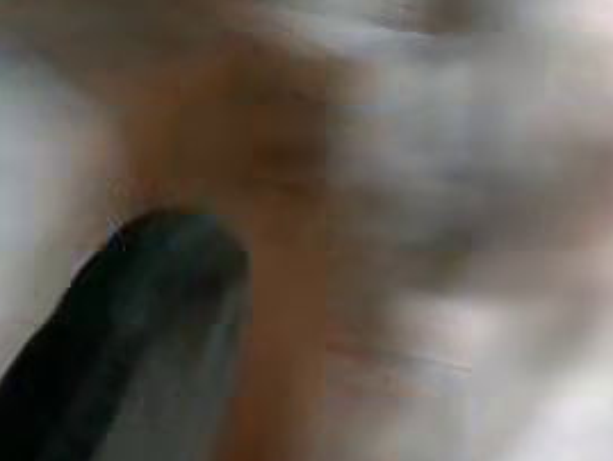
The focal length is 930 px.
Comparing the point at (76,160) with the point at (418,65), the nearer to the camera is the point at (76,160).
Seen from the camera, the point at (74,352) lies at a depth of 0.074 meters.
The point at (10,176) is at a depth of 0.171 meters.
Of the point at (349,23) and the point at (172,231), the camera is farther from the point at (349,23).
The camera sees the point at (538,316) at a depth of 0.173 meters.
